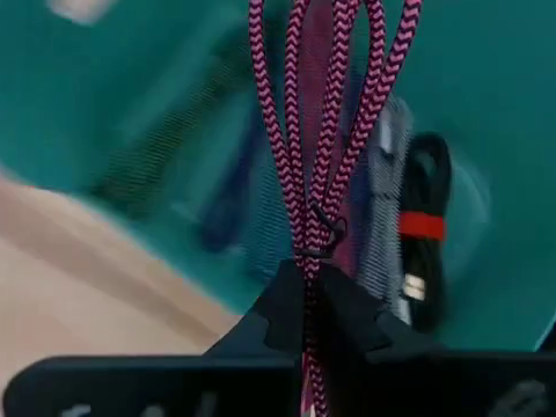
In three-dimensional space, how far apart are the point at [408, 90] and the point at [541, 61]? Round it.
~8 centimeters
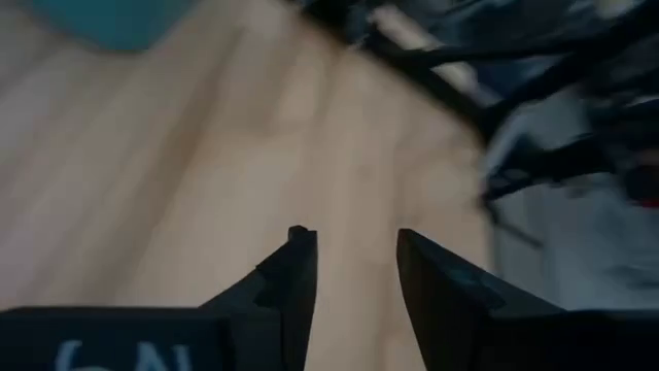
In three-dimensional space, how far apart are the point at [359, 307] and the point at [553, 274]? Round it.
~221 centimeters
